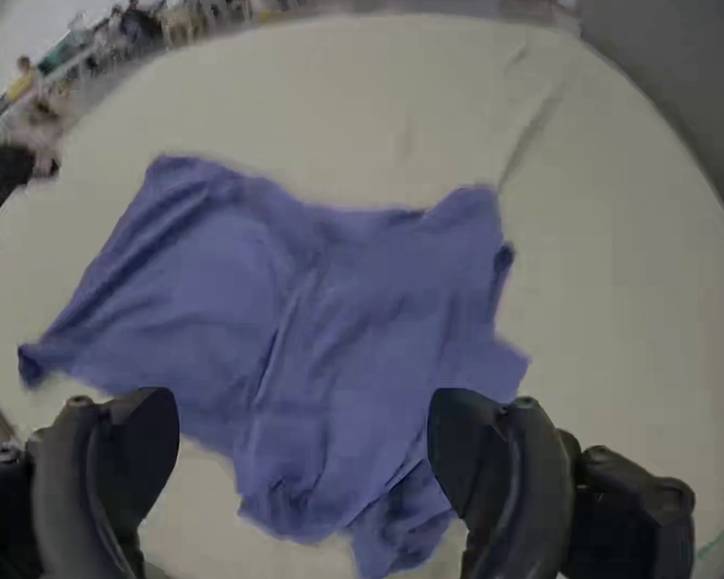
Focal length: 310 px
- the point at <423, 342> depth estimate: 256 mm.
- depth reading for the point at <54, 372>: 241 mm.
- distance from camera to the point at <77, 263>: 332 mm.
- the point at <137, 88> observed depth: 791 mm.
